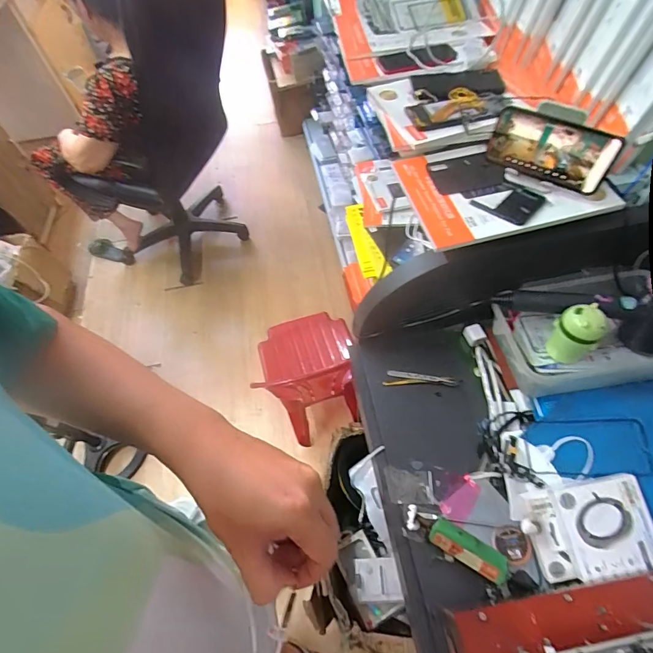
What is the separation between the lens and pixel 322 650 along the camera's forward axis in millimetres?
1080

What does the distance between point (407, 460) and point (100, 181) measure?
1.51 metres

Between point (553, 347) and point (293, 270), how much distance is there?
4.539 feet

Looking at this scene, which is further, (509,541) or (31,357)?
(509,541)

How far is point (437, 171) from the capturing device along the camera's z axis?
0.59 metres

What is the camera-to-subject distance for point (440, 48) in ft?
2.54

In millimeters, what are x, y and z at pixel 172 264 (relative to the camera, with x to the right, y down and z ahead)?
(-750, -300, 1901)

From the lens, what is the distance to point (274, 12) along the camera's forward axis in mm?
2003

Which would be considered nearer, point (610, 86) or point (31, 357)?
point (31, 357)

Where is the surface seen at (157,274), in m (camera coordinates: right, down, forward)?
(-0.811, -0.252, 1.875)

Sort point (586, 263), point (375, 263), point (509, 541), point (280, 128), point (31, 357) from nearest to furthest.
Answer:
point (31, 357)
point (509, 541)
point (586, 263)
point (375, 263)
point (280, 128)

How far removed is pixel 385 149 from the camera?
1.19 meters

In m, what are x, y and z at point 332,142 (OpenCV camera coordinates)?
(0.029, -0.843, 1.787)

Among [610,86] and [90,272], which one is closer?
[610,86]

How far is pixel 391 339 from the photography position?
71.0 cm

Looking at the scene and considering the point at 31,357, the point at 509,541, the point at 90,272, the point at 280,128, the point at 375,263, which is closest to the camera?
the point at 31,357

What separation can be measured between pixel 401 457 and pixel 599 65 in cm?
65.4

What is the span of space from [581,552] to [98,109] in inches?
59.68

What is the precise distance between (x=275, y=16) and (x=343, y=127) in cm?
81.7

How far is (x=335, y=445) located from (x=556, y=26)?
102.0 centimetres

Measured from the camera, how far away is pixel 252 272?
1865mm

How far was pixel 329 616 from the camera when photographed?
1.11 m

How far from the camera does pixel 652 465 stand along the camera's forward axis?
51.2 cm
